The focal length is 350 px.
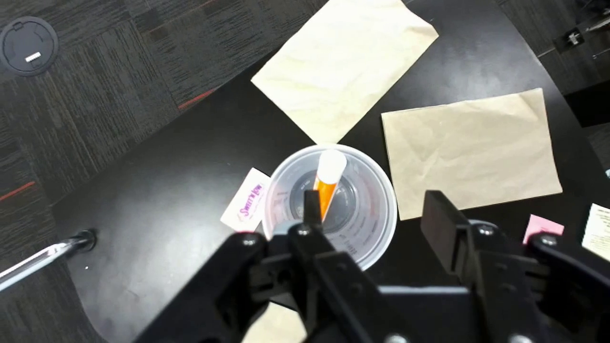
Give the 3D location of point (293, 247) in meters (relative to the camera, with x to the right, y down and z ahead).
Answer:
(-0.005, 0.025, 0.117)

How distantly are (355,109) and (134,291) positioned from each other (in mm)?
283

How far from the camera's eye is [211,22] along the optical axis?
4.244ft

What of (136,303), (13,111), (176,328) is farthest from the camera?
(13,111)

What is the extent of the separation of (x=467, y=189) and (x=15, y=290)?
1.602m

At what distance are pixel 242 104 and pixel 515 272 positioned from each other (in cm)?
29.7

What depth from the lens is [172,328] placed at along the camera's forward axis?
81mm

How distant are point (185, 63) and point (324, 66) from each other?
1.086 metres

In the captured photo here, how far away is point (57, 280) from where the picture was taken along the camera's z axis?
4.223 ft

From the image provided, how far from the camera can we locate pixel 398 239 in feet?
1.136

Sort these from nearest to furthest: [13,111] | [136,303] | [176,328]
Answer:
[176,328] < [136,303] < [13,111]

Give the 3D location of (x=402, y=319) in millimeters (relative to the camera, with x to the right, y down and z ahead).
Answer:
(20, 32, 75)

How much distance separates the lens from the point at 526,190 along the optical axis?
1.142 feet

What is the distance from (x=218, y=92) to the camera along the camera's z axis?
348mm

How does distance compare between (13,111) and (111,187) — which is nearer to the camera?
(111,187)

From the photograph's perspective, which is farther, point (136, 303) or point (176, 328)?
point (136, 303)

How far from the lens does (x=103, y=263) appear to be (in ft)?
1.133

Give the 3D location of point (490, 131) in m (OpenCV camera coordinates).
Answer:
(0.181, -0.041, 0.349)

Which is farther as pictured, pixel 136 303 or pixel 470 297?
pixel 136 303

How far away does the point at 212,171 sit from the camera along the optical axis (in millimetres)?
347

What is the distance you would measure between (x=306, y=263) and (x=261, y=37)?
1.314 metres

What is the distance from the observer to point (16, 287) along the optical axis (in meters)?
1.283

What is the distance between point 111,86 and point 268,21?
62.0 cm
